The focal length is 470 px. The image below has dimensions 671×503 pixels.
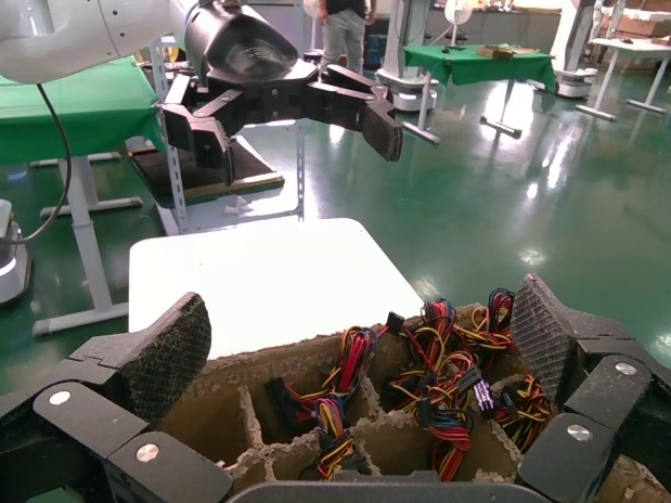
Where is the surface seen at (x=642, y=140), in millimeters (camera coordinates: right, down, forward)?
(2551, -925, 3967)

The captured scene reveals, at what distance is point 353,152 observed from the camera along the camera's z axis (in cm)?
358.2

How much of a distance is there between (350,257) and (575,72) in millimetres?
4942

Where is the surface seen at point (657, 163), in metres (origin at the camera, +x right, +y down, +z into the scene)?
(2.404, -0.660, 3.561)

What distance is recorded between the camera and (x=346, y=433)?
38.5 centimetres

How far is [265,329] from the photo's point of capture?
3.001ft

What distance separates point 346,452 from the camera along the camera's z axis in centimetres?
38.9

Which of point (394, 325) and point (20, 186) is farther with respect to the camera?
point (20, 186)

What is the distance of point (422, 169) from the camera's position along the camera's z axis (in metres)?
3.349

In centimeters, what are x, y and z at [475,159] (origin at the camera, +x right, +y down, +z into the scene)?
(103.1, -67.7, 352.6)

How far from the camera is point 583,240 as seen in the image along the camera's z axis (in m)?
2.620

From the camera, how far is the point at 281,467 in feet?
1.315

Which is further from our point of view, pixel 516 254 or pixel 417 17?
pixel 417 17

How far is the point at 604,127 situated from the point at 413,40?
186.0cm

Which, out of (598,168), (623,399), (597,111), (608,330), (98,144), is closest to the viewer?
(623,399)

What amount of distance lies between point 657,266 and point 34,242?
3.154 metres

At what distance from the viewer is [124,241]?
2398 mm

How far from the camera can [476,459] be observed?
1.462ft

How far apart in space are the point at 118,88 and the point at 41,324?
94.0 centimetres

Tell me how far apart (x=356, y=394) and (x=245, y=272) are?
64.9cm

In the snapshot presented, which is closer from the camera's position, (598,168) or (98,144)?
(98,144)

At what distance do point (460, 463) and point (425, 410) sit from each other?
0.353 feet

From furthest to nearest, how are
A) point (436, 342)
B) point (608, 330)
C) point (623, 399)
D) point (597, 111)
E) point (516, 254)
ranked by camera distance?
1. point (597, 111)
2. point (516, 254)
3. point (436, 342)
4. point (608, 330)
5. point (623, 399)
